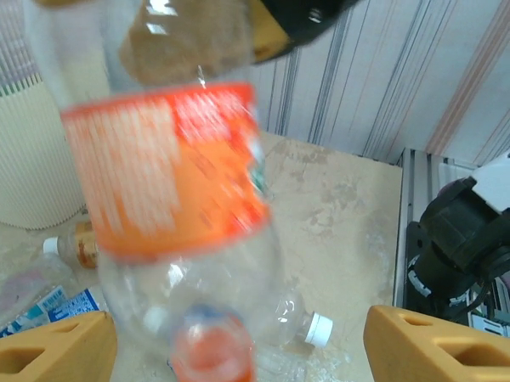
L/R of the small white-capped bottle near (72,248) w.r.t. gripper ... Left
the small white-capped bottle near (72,248) forward offset from fingertips along the tool axis ... 252 millimeters
